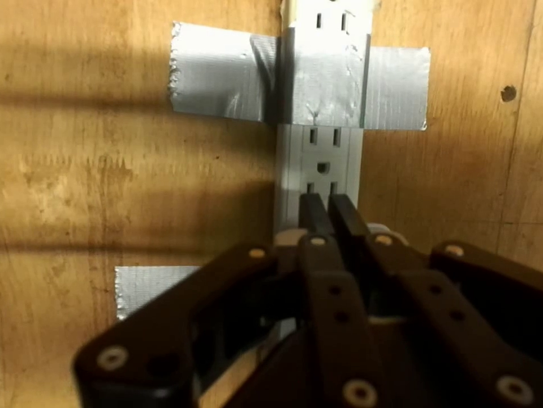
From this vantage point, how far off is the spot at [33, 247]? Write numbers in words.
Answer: Twenty-three centimetres.
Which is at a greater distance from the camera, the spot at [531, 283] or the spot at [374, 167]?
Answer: The spot at [374, 167].
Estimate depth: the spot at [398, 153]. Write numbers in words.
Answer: Twenty-six centimetres.
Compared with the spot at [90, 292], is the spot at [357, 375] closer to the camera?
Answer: Yes.
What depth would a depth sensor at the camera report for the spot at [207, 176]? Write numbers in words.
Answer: Twenty-four centimetres.
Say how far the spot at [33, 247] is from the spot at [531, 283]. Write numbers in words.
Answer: Twenty-four centimetres.
